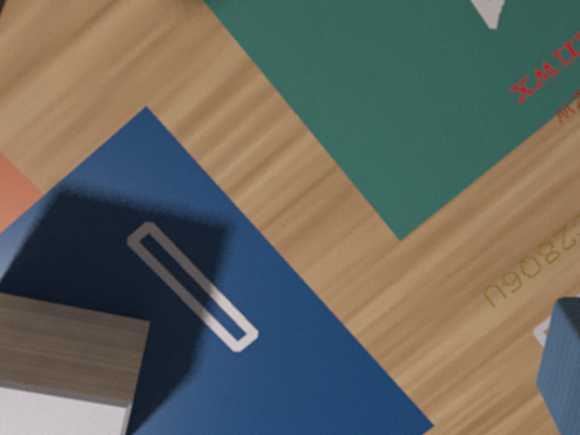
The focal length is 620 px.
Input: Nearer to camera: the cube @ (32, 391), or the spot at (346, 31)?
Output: cube @ (32, 391)
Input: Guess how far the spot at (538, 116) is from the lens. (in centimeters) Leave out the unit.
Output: 20.0
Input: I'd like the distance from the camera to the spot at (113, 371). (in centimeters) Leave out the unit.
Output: 16.8
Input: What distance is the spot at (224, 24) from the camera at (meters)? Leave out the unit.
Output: 0.180
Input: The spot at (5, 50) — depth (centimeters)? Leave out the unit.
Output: 17.5
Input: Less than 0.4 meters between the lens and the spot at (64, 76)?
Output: Yes.
